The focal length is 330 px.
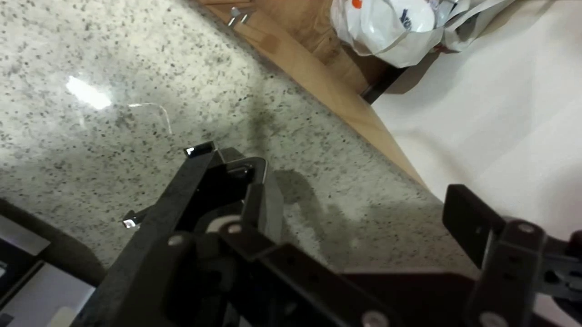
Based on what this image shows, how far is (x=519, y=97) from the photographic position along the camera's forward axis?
55.0 centimetres

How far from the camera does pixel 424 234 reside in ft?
1.086

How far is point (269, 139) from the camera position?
0.956ft

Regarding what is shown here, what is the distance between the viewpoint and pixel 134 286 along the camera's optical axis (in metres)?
0.088

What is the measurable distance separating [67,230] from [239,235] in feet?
1.026

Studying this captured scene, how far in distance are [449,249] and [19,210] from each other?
1.410ft

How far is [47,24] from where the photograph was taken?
0.255 metres

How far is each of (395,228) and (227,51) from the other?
0.226 metres

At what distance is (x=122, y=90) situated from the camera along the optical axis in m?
0.277

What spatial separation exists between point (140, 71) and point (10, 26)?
9.8cm

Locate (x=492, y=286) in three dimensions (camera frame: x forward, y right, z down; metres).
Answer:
(0.081, 0.048, 0.030)

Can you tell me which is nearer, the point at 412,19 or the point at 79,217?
the point at 79,217

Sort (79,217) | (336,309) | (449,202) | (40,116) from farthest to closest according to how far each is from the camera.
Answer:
(79,217)
(40,116)
(449,202)
(336,309)

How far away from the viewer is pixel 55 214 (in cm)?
33.0

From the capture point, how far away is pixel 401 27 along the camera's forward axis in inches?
24.97

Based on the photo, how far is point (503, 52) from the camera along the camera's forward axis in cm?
66.1

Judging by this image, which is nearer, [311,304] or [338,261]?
[311,304]

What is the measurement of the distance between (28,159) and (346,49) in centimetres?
93.5

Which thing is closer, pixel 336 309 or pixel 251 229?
pixel 336 309

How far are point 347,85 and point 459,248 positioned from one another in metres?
0.823

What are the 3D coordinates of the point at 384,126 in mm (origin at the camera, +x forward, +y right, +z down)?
(872, 238, -100)

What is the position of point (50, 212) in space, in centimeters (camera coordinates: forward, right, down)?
(33.0, -24.0, 4.8)

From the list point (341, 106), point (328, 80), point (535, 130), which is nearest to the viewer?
point (535, 130)
